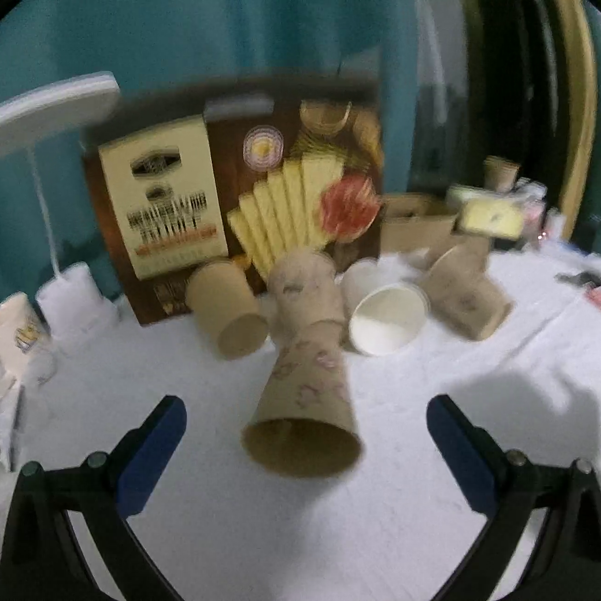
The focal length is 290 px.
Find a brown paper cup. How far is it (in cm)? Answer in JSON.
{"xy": [220, 297], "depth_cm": 25.6}
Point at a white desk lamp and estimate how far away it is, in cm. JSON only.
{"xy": [76, 311], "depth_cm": 28.6}
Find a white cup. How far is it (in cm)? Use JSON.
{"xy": [387, 309], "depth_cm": 24.4}
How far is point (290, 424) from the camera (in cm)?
20.3
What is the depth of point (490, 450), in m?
0.066
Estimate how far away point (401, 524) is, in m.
0.141
